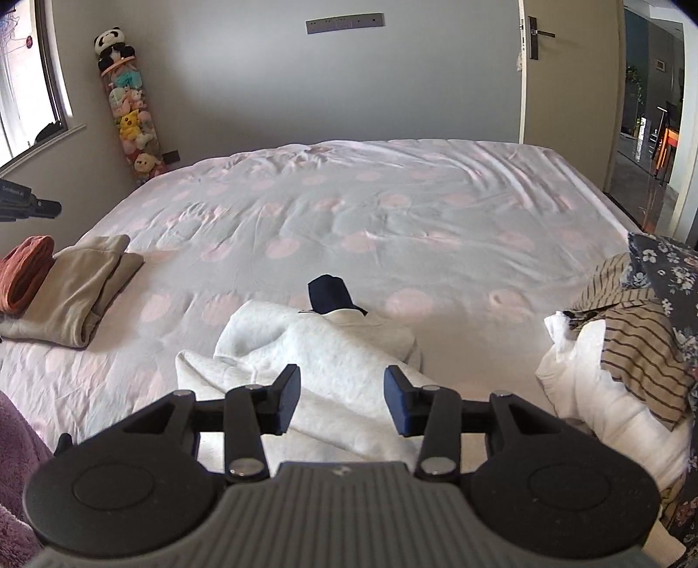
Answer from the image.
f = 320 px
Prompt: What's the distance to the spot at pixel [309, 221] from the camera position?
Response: 27.4 inches

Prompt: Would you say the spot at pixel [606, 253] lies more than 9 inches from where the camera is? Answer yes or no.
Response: Yes

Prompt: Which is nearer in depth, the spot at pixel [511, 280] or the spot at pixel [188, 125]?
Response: The spot at pixel [511, 280]

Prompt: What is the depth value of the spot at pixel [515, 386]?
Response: 13.7 inches

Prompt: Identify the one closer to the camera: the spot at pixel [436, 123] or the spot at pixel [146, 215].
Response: The spot at pixel [146, 215]

